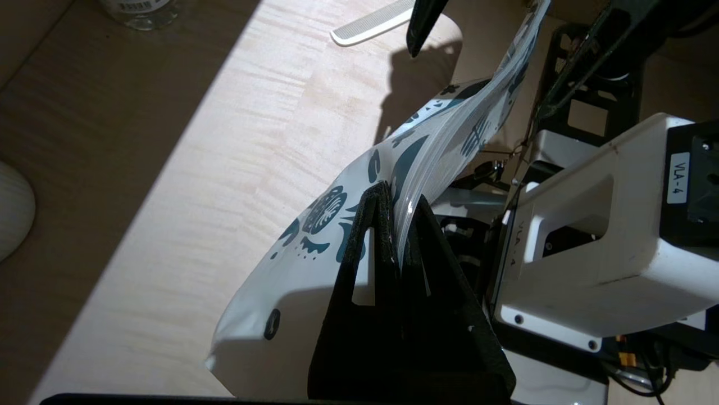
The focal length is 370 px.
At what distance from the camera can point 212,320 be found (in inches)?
10.86

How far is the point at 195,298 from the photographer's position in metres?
0.28

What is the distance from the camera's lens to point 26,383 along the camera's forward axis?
24.9 cm

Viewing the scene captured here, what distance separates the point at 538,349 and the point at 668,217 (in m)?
0.26

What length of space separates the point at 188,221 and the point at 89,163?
3.78 inches

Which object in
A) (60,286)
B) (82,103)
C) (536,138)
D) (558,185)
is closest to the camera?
(60,286)

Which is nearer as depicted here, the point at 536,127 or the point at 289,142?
the point at 289,142

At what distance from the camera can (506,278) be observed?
47.0 centimetres

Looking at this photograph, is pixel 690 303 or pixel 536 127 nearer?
pixel 690 303

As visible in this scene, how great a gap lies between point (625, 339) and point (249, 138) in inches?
19.21

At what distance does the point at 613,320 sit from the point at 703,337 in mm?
181

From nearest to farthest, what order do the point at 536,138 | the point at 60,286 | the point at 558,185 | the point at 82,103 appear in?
the point at 60,286 < the point at 82,103 < the point at 558,185 < the point at 536,138

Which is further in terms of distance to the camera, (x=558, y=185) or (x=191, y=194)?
(x=558, y=185)

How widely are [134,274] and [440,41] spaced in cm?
35.5

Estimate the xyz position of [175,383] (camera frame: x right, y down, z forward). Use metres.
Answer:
(-0.135, 0.127, 0.261)

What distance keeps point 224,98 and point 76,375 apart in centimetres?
24.2

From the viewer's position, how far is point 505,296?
1.514 feet

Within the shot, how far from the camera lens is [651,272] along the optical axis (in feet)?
0.82

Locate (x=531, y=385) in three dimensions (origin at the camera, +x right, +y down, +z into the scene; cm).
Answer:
(20.1, 21.1, 43.1)

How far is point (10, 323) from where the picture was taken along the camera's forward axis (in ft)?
0.85

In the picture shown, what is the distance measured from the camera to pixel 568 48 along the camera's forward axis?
58.4 cm

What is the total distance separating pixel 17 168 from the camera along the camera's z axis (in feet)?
0.94

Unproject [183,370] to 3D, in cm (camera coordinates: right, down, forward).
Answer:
(-13.1, 11.9, 26.4)
